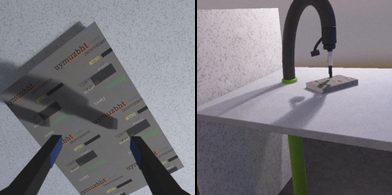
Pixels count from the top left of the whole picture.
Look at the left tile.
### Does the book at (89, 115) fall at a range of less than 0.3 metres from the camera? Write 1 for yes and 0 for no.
1

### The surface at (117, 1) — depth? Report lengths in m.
Approximately 0.134 metres.

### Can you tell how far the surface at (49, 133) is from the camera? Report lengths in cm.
Approximately 14.2 centimetres.

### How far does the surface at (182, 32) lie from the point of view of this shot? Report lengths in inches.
Approximately 5.5 inches.

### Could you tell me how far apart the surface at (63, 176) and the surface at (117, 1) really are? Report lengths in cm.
Approximately 27.3 centimetres.

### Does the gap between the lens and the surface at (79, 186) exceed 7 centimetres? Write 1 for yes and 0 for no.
1

